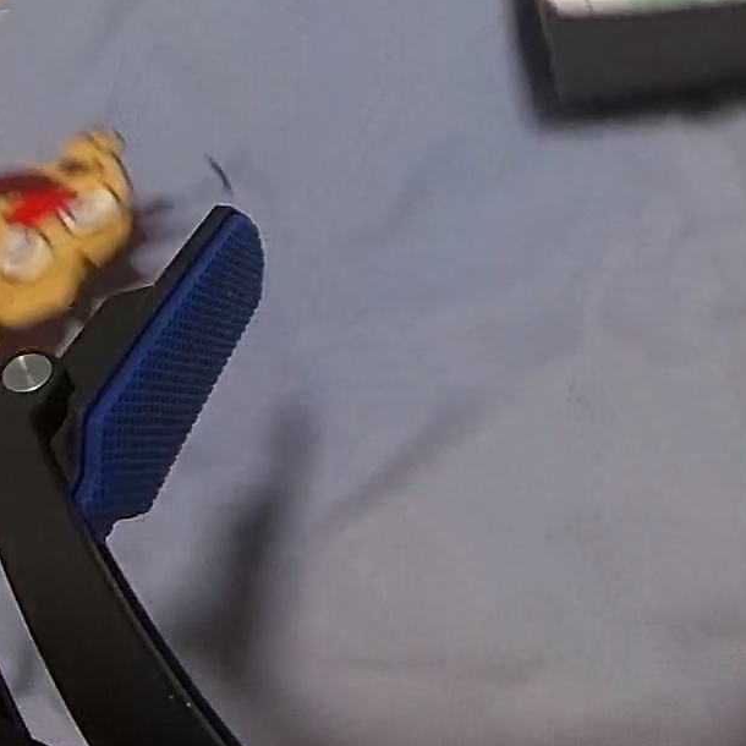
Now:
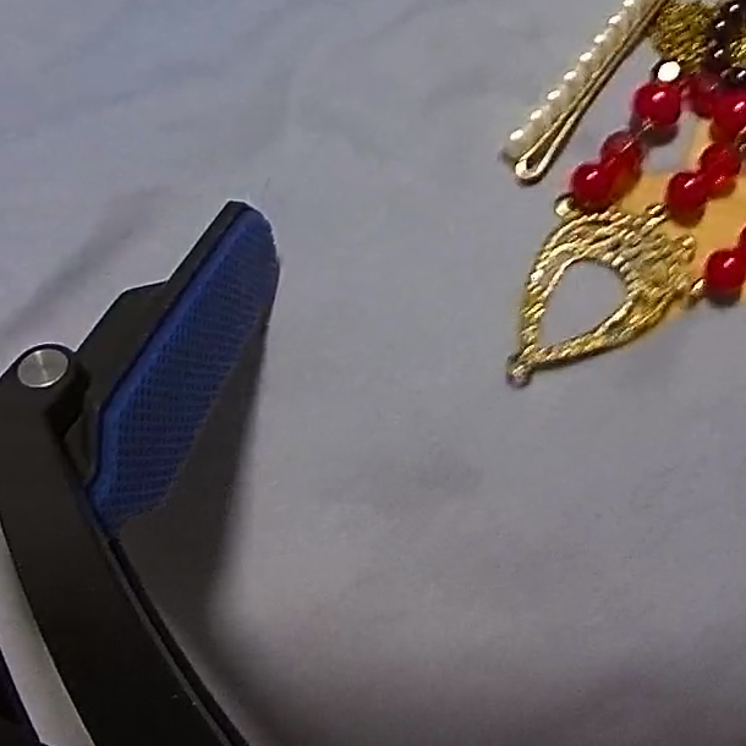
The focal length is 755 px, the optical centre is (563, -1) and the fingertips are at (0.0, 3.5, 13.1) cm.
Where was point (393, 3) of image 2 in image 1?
[673, 218]
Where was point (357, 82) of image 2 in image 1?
[648, 295]
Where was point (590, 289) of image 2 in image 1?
out of view
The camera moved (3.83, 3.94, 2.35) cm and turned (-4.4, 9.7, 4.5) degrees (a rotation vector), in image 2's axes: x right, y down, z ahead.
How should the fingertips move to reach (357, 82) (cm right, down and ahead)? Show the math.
Same point in image 1: (648, 295)
Lens distortion: too large to triangulate
Depth ≈ 14.8 cm
Right of the camera ≈ -4.2 cm
Down from the camera ≈ 1.7 cm
Offset = (right, down, depth) − fingertips = (-4.2, 1.7, 14.8) − (0.0, 3.5, 13.1) = (-4.2, -1.8, 1.7) cm
Between the fingers? no
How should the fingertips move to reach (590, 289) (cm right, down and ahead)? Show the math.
Same point in image 1: out of view, so can't triangulate
Depth ≈ 11.7 cm
Right of the camera ≈ 0.4 cm
Down from the camera ≈ 4.7 cm
Offset = (right, down, depth) − fingertips = (0.4, 4.7, 11.7) − (0.0, 3.5, 13.1) = (0.4, 1.2, -1.4) cm
Between the fingers? yes
